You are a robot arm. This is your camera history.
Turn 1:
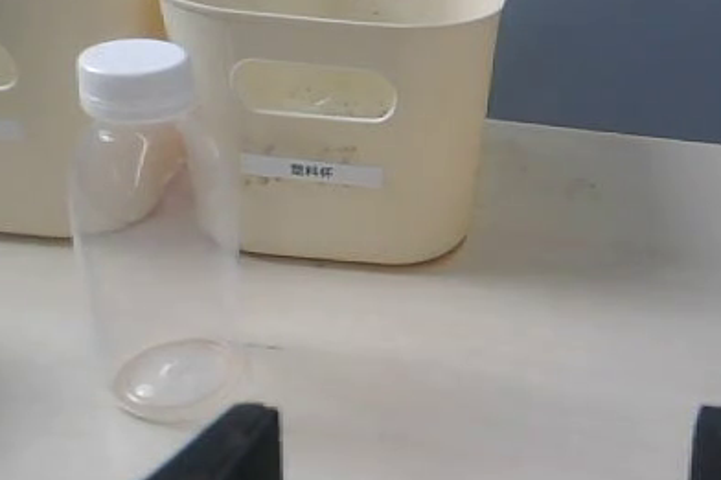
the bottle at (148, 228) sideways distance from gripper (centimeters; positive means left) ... 12.6
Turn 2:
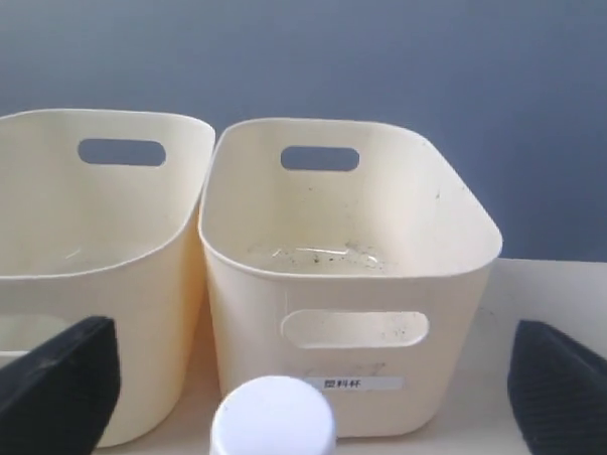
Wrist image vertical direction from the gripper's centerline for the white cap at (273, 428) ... down
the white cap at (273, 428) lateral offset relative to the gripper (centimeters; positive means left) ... 1.4
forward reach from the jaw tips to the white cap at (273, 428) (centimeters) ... 2.0
